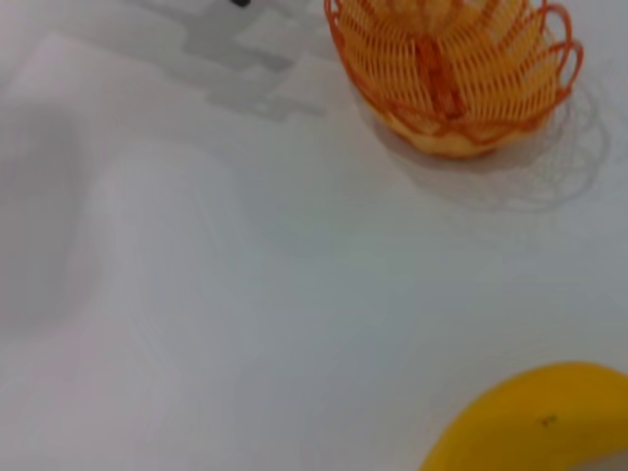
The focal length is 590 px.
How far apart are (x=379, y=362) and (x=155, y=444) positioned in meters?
0.10

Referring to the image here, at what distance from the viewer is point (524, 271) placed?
27.3cm

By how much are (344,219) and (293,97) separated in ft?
0.33

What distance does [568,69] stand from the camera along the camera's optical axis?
0.35 metres

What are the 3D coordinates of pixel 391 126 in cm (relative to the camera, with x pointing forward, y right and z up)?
(30.6, 3.6, 5.7)

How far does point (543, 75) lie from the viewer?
31.8 cm

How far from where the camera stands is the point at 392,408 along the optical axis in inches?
9.46

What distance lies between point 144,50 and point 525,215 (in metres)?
0.28

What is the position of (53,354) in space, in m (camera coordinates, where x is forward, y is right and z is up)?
(0.272, -0.121, -0.053)

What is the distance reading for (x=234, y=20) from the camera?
42.0 cm

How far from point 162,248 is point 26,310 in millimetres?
69

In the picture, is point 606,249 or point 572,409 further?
point 606,249

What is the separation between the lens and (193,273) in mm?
291

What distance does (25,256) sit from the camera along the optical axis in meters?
0.31

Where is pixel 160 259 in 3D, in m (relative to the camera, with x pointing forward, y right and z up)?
(0.299, -0.080, -0.011)

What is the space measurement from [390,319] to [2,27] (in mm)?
375

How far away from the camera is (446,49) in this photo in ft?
1.21

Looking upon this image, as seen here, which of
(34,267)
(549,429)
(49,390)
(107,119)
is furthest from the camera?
(107,119)

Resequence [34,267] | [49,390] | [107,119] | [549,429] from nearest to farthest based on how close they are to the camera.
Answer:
[549,429]
[49,390]
[34,267]
[107,119]

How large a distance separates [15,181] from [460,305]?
25.7 cm

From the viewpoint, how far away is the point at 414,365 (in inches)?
9.86

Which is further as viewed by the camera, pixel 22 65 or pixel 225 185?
pixel 22 65
